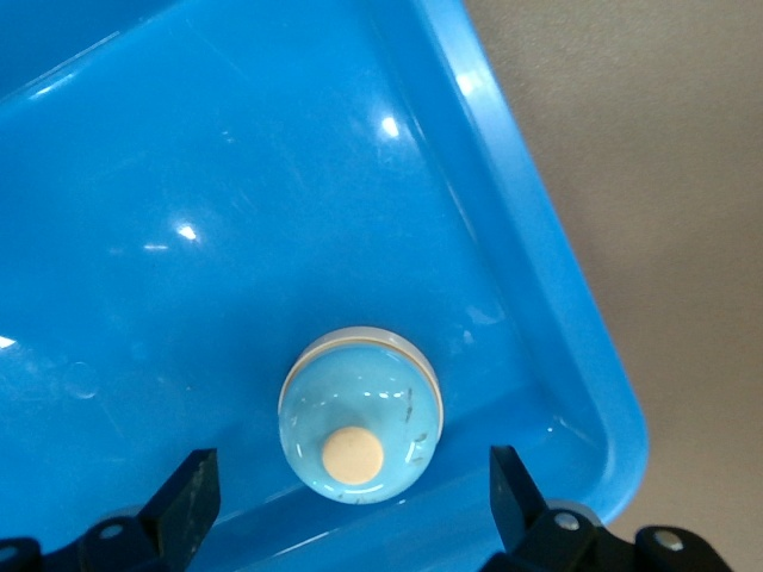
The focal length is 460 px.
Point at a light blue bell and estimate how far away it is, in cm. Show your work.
Location: (359, 415)
Edge pixels: (361, 327), (361, 504)
Apparent size = 504 - 327 = 177 px
Real size ≈ 6.3 cm
Distance = focal length * real size / apparent size = 460 * 6.3 / 177 = 16.4 cm
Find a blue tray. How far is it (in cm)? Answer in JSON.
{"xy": [239, 215], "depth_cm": 18.0}
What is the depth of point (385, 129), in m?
0.172
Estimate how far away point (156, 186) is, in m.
0.179
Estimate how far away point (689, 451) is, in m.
0.192
